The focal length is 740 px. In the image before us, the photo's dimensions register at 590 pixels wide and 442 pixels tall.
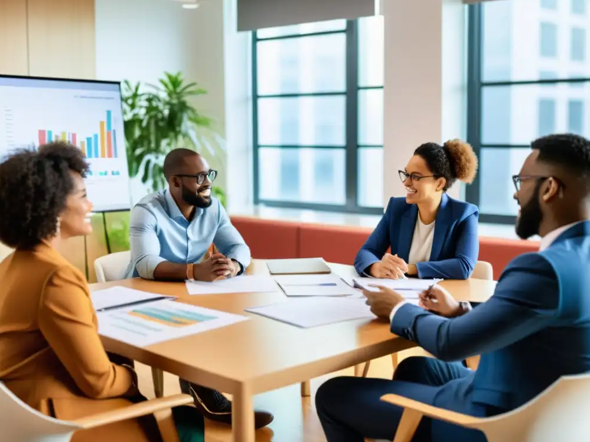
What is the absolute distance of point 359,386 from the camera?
2145 mm

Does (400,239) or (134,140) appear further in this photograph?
(134,140)

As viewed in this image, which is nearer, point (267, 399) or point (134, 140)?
point (267, 399)

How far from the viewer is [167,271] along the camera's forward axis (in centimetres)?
295

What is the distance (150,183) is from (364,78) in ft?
6.77

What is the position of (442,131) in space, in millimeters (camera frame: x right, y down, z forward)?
(1024, -625, 5140)

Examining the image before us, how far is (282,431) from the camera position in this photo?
3.44 meters

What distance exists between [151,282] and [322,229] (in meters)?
2.48

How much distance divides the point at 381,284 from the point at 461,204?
2.41ft

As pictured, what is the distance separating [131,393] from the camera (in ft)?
6.68

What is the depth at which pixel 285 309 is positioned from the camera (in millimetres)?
2417

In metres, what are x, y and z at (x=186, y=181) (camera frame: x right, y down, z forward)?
(-0.48, -0.18, 3.28)

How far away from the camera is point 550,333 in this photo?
179 cm

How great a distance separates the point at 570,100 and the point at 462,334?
12.9 feet

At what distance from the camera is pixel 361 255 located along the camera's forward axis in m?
3.21

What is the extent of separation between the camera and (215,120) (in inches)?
264

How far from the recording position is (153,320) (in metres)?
2.28

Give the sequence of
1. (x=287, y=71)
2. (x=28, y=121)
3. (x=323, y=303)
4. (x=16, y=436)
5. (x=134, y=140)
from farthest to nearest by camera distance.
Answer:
(x=287, y=71) → (x=134, y=140) → (x=28, y=121) → (x=323, y=303) → (x=16, y=436)

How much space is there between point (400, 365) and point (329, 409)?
1.15ft

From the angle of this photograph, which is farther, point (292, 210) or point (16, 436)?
point (292, 210)

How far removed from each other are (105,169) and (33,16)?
116 cm

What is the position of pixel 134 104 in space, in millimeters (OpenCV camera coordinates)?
(-1266, -925, 5845)

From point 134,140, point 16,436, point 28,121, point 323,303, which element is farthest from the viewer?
point 134,140
